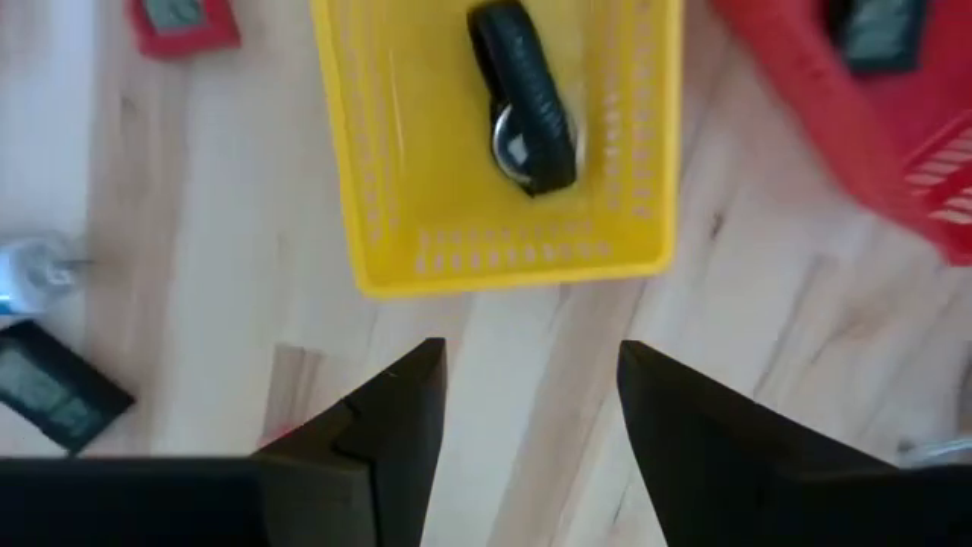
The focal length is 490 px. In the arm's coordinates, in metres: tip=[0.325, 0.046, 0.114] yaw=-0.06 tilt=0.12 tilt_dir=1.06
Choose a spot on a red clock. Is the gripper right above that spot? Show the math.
Red clock: pixel (184, 28)
Where the gripper would land: (507, 285)
Offset right in the image ~ -0.120 m
Offset up in the image ~ 0.090 m
Image right, in the arm's axes = (cos(yaw), sin(yaw)) = (cos(-0.06), sin(-0.06)) = (0.998, -0.060)
Image up, in the arm's axes = (-sin(yaw), cos(yaw)) = (0.060, 0.998)
Move = offset right * image right + offset up * image up = -0.120 * (0.998, -0.060) + 0.090 * (0.060, 0.998) = (-0.114, 0.097) m
New position = tip + move = (0.325, 0.046) + (-0.114, 0.097) = (0.211, 0.143) m
Length of the move = sqrt((-0.114)**2 + 0.097**2) = 0.150 m
Lined up (within 0.02 m)? 0.150 >= 0.02, so no
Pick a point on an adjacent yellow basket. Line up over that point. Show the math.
Adjacent yellow basket: pixel (450, 233)
Where the gripper would land: (507, 285)
Offset right in the image ~ -0.021 m
Offset up in the image ~ 0.011 m
Image right, in the arm's axes = (cos(yaw), sin(yaw)) = (cos(-0.06), sin(-0.06)) = (0.998, -0.060)
Image up, in the arm's axes = (-sin(yaw), cos(yaw)) = (0.060, 0.998)
Move = offset right * image right + offset up * image up = -0.021 * (0.998, -0.060) + 0.011 * (0.060, 0.998) = (-0.020, 0.012) m
New position = tip + move = (0.325, 0.046) + (-0.020, 0.012) = (0.305, 0.058) m
Length of the move = sqrt((-0.020)**2 + 0.012**2) = 0.023 m
Lined up to begin with (within 0.02 m)? 0.023 >= 0.02, so no
